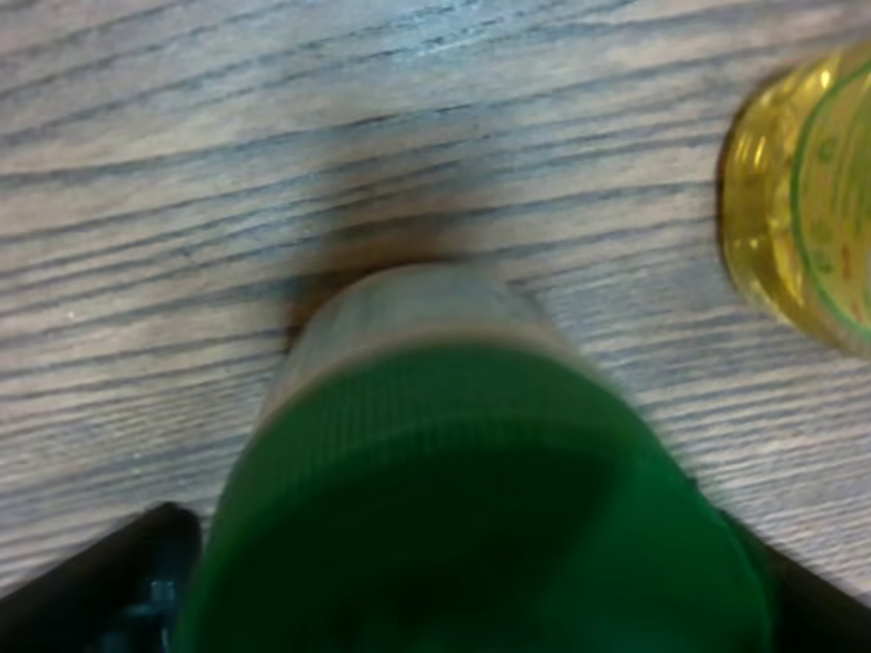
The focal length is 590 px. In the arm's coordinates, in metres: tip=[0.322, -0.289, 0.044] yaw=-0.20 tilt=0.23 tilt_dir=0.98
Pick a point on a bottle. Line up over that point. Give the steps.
Bottle: pixel (868, 156)
Where the gripper would land: (415, 415)
Offset right in the image ≈ 0.071 m
Offset up in the image ≈ 0.061 m
Image right, in the arm's axes = (cos(yaw), sin(yaw)) = (cos(-0.20), sin(-0.20)) = (0.980, -0.199)
Image up, in the arm's axes = (-sin(yaw), cos(yaw)) = (0.199, 0.980)
Move = offset right · image right + offset up · image up = 0.071 · (0.980, -0.199) + 0.061 · (0.199, 0.980) = (0.082, 0.046) m
Target = tip + move = (0.322, -0.289) + (0.082, 0.046) = (0.404, -0.243) m
Length of the move = √(0.082² + 0.046²) = 0.094 m
Lined up to begin with (within 0.02 m)? 0.094 ≥ 0.02, so no
